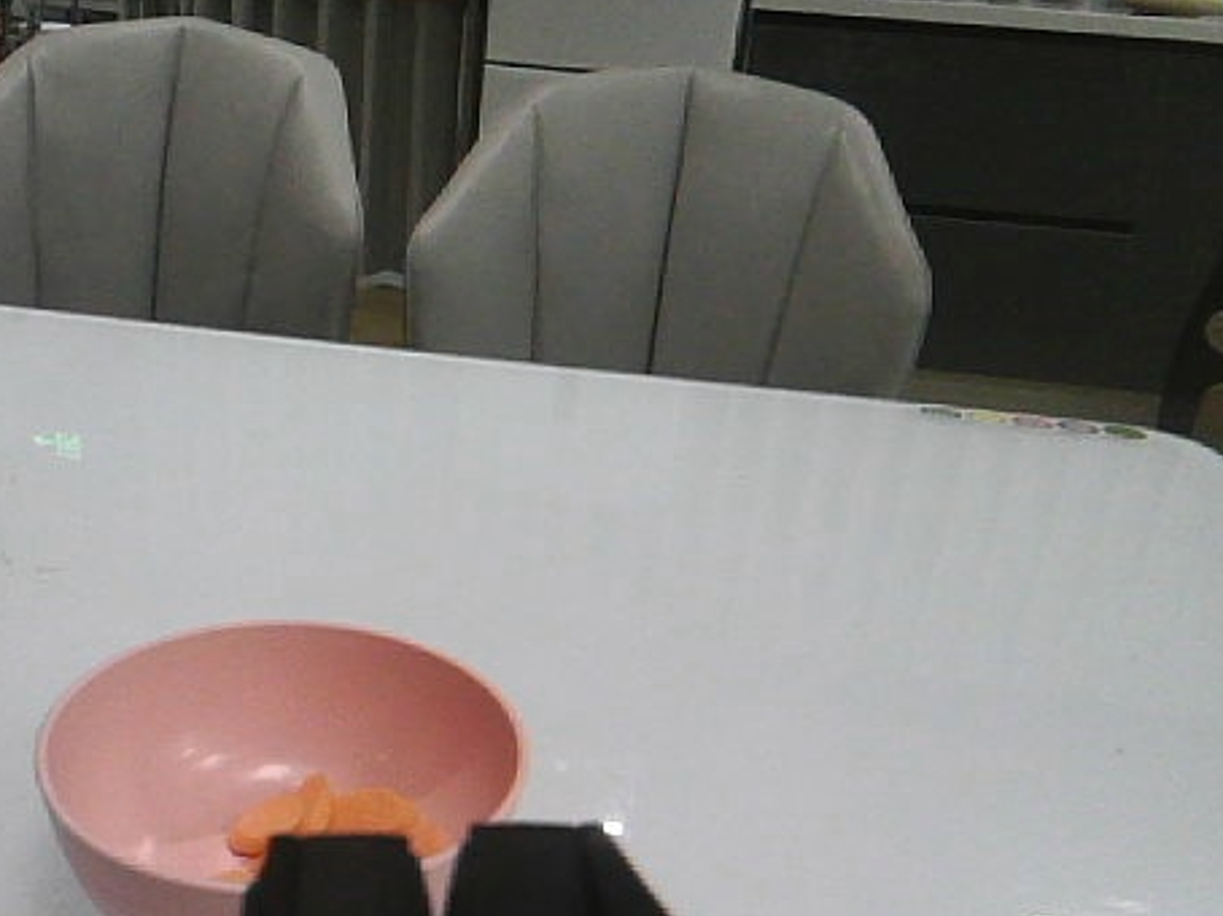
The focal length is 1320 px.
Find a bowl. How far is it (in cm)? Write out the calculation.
Pixel: (195, 726)
Opposite edges: (58, 836), (515, 719)
Apparent size = √((515 − 58)² + (836 − 719)²) = 472 px
Real size ≈ 13.9 cm
Distance = focal length × real size ÷ apparent size = 1320 × 13.9 ÷ 472 = 38.9 cm
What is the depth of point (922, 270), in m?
1.19
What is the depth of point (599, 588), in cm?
60.1
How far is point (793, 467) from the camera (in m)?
0.76
